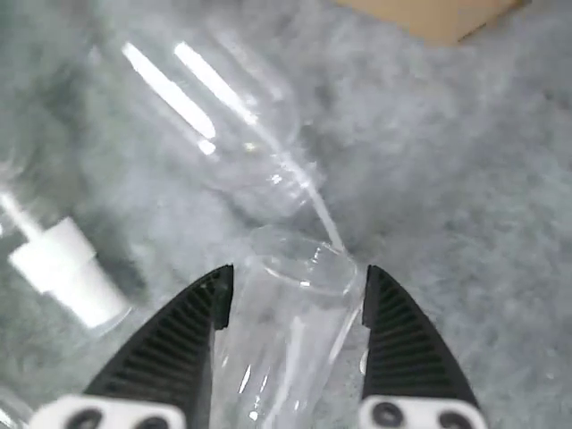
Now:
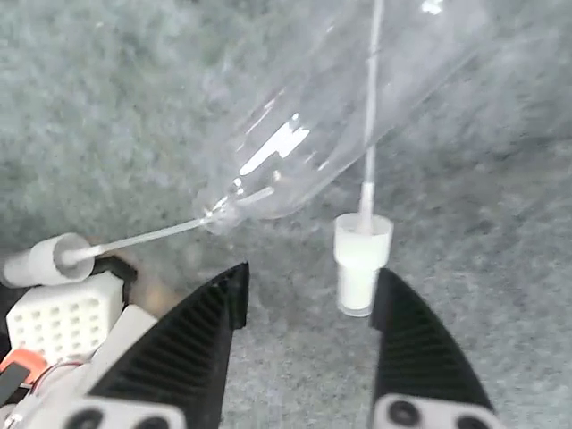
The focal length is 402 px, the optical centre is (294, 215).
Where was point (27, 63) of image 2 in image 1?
hidden
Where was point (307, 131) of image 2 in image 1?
hidden
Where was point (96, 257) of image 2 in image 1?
out of view
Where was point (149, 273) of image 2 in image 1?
out of view
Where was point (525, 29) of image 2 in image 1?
out of view
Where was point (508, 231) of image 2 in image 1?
out of view
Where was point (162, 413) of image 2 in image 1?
on the gripper
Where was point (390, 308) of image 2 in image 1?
on the gripper
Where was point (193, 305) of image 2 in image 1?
on the gripper
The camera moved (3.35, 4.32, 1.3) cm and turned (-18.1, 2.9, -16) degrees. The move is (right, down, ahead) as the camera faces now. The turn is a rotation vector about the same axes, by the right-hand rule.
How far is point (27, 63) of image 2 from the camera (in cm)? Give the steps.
Match in image 1: hidden, so can't triangulate
Depth by eye: about 15.8 cm
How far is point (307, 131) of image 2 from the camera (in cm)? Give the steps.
Match in image 1: hidden, so can't triangulate
Depth by eye: about 16.4 cm
